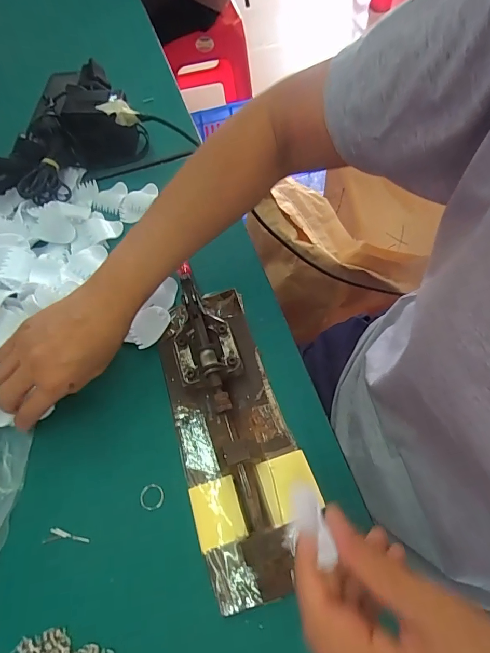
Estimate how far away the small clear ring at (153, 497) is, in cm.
34.4
